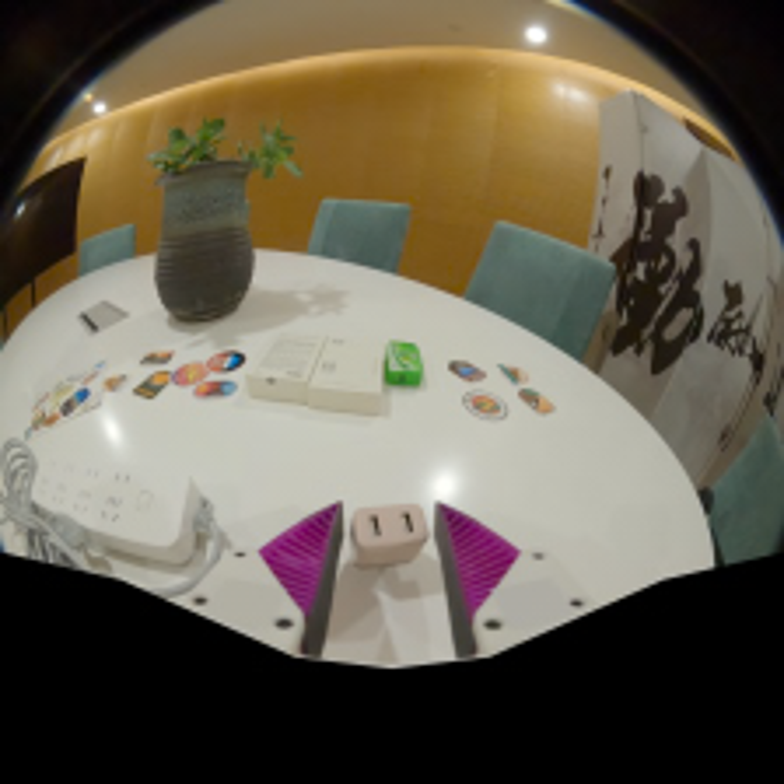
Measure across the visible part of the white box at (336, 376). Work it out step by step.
Actual size ≈ 7.2 cm
Edges: (313, 376), (379, 376)
Apparent size = 379 − 313 = 66 px
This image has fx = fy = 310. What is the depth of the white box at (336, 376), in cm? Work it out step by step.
Distance = focal length × actual size / apparent size = 310 × 7.2 / 66 = 33.8 cm
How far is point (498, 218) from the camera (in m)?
1.909
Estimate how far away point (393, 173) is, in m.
2.020
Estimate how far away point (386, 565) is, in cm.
18.4
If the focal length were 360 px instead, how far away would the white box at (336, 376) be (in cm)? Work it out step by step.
Distance = focal length × actual size / apparent size = 360 × 7.2 / 66 = 39.3 cm
